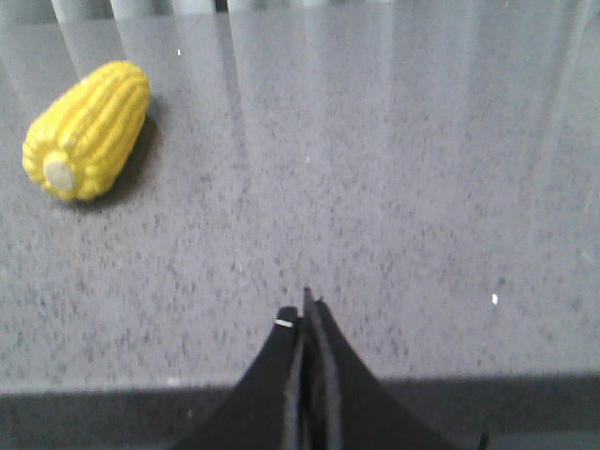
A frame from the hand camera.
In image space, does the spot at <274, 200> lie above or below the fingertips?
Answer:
above
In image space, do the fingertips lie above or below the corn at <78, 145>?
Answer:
below
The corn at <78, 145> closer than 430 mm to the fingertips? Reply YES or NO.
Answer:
YES
